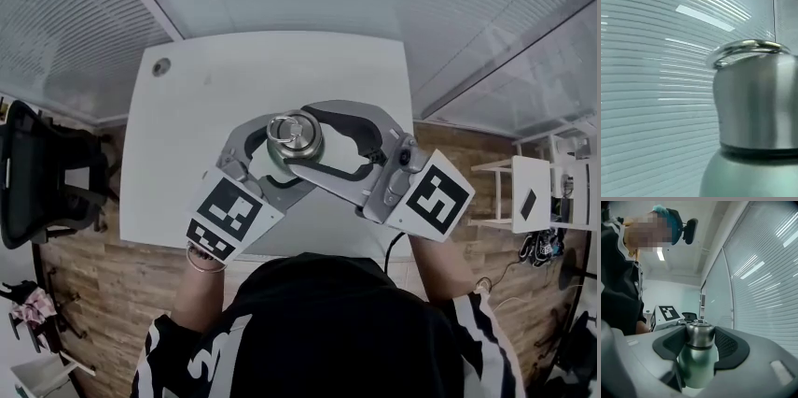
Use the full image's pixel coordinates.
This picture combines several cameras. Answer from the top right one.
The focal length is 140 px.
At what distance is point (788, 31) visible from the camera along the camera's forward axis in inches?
37.26

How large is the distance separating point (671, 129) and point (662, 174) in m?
0.143

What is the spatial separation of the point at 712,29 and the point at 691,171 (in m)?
0.539

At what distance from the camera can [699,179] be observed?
19.76 inches

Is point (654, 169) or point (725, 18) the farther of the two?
point (725, 18)

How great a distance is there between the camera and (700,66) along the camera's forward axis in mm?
564

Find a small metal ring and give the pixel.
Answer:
[748, 49]

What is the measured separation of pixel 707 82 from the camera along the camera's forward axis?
0.571m

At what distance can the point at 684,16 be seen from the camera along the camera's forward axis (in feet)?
1.784

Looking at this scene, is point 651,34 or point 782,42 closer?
point 651,34

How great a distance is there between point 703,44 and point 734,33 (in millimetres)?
181

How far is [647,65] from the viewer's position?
0.471 meters

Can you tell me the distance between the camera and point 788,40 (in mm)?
941

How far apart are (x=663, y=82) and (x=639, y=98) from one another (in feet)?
0.278

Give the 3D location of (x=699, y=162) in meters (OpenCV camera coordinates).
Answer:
(-0.010, 0.225, 0.513)

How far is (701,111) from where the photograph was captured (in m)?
0.545

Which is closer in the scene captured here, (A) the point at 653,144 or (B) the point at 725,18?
(A) the point at 653,144

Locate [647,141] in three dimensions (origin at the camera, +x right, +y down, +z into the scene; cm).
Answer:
(-15.7, 11.5, 44.3)
